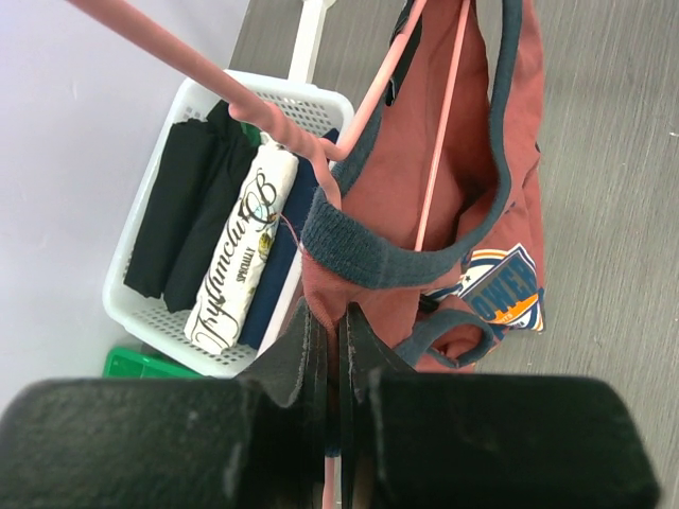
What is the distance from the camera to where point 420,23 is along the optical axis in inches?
6.96

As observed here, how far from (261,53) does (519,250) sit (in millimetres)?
488

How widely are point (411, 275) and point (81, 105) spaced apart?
488 mm

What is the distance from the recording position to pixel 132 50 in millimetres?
512

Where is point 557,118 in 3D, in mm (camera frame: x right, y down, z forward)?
(251, -160, 478)

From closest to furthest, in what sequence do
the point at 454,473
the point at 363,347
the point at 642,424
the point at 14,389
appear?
the point at 454,473 < the point at 363,347 < the point at 642,424 < the point at 14,389

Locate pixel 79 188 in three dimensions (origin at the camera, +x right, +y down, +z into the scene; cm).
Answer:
(-31.4, -8.2, 49.5)

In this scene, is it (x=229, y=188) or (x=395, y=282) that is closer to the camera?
(x=395, y=282)

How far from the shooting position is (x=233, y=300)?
0.484 metres

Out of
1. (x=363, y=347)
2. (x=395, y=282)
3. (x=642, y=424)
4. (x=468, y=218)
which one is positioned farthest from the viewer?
(x=642, y=424)

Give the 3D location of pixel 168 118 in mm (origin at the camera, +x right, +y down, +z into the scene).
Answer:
(-229, -185, 551)

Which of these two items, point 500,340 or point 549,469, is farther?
point 500,340

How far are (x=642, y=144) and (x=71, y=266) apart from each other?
67.5 cm

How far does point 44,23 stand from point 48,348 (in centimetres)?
36.7

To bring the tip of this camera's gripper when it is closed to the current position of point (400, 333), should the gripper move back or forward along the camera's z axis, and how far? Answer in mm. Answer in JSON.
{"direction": "forward", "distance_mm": 54}

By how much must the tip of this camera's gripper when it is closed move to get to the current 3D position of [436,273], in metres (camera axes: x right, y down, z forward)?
(0.047, -0.011, 0.039)

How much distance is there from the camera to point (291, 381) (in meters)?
0.075

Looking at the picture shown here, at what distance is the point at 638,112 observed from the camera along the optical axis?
1.474ft

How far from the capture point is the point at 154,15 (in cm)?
52.8

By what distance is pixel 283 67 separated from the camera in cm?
62.5

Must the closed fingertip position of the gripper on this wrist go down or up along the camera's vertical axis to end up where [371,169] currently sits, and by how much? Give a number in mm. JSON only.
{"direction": "up", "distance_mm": 57}

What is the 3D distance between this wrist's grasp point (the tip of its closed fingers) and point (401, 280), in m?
0.027

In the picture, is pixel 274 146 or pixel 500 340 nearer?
pixel 500 340

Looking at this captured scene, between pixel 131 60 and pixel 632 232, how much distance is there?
2.017 feet

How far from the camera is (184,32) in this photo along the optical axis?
1.886ft

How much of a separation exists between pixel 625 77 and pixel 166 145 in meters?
0.549

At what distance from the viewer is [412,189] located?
0.715 ft
